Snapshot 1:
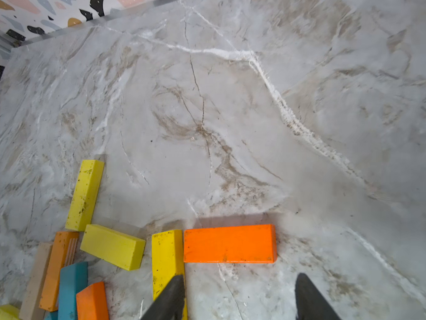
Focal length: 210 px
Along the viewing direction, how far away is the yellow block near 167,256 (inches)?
8.3 inches
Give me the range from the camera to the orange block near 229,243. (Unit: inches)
7.1 inches
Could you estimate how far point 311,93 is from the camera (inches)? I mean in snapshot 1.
7.7 inches
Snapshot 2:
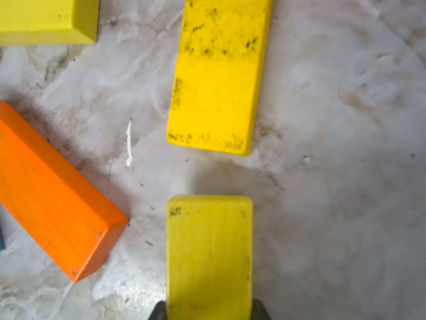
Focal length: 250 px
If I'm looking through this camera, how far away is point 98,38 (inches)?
4.6 inches
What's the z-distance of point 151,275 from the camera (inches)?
4.2 inches
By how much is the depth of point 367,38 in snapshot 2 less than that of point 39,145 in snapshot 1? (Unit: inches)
13.1 inches
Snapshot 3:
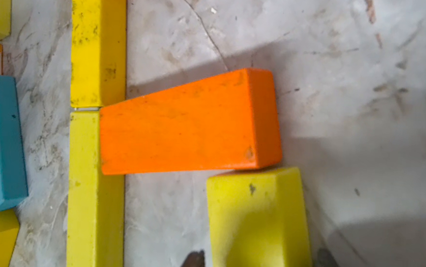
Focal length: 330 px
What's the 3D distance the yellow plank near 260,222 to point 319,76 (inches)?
1.7 inches
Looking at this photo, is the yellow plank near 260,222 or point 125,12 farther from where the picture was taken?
point 125,12
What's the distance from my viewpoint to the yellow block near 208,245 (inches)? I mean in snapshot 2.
3.1 inches
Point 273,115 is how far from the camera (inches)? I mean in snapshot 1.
8.2 inches
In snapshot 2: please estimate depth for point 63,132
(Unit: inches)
4.7 inches
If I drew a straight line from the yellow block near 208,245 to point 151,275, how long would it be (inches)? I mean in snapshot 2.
1.6 inches
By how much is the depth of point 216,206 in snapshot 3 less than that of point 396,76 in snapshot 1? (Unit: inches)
2.1 inches
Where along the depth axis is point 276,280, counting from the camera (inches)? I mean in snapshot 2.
3.7 inches
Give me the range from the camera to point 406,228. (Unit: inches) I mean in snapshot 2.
3.3 inches
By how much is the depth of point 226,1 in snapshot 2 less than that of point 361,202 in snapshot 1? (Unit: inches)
2.5 inches
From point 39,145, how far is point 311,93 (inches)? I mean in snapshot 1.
18.5 inches
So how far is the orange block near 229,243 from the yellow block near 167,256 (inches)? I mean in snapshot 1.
2.7 inches
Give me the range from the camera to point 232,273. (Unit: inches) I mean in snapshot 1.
7.4 inches
